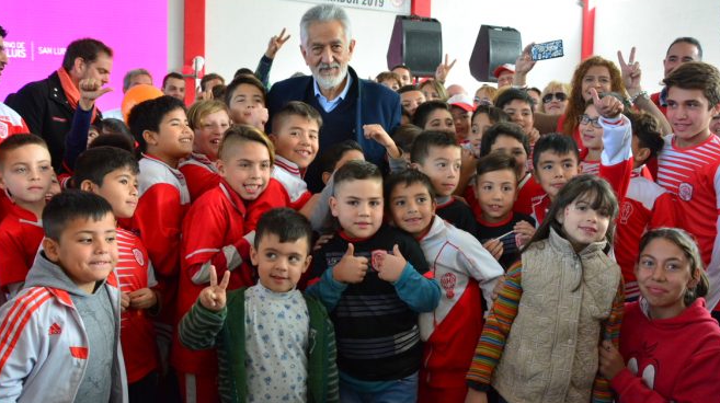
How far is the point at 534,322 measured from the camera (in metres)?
1.86

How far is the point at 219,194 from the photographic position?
2069 millimetres

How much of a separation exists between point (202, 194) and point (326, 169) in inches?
21.5

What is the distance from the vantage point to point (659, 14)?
10.5 metres

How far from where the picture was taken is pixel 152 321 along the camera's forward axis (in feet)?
7.28

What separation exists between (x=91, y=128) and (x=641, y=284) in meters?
2.56

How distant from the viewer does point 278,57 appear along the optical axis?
31.0 ft

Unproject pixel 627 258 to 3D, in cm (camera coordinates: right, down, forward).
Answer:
(105, 23, 235)

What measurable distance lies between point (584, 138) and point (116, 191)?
76.4 inches

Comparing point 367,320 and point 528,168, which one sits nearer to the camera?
point 367,320

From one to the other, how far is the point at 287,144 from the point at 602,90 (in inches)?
72.1

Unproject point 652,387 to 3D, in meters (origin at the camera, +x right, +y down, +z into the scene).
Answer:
(0.87, 0.56, 1.80)

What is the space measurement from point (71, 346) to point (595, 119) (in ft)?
7.18

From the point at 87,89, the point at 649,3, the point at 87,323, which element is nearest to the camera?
the point at 87,323

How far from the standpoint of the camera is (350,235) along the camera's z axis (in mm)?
2036

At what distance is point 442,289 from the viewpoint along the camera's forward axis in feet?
6.80

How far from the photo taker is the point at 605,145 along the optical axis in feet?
7.26

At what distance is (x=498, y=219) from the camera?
2.36 meters

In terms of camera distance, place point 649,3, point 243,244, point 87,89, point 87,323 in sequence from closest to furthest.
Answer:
point 87,323 → point 243,244 → point 87,89 → point 649,3

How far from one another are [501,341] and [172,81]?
4.01 metres

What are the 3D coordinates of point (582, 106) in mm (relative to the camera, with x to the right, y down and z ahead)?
(1219, -520, 3292)

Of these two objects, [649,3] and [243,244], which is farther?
[649,3]
